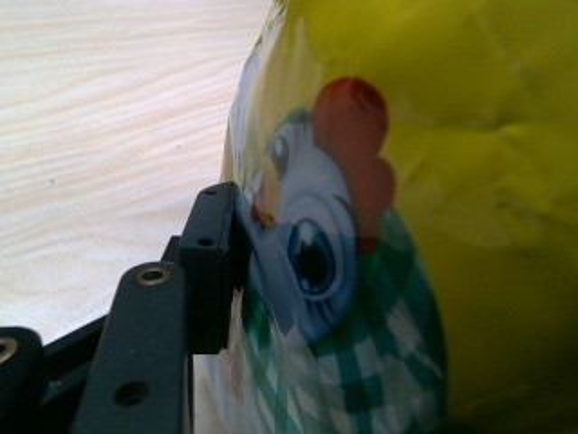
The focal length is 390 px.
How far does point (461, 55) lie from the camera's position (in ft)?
0.155

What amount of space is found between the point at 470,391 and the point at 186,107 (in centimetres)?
22.0

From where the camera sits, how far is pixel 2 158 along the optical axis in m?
0.169

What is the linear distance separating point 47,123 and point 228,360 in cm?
16.4

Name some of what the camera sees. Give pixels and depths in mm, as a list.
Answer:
- printed cartoon bird [318,254]: 65 mm

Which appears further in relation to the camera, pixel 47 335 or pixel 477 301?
pixel 47 335

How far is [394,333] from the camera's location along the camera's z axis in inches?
2.19

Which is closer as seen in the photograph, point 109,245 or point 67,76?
point 109,245

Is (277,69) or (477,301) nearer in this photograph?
(477,301)

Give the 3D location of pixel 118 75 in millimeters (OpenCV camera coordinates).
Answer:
(-107, -89, 239)

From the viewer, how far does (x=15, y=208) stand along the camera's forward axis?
0.502 ft

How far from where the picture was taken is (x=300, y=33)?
6.6 centimetres

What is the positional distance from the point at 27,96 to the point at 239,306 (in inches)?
7.45

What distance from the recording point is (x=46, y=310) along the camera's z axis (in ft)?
0.424

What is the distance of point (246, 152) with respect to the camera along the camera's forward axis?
0.086 meters

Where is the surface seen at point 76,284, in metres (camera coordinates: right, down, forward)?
(-0.078, 0.025, 0.139)

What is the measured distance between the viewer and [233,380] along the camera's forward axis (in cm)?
9.7

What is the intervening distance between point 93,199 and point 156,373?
135 millimetres
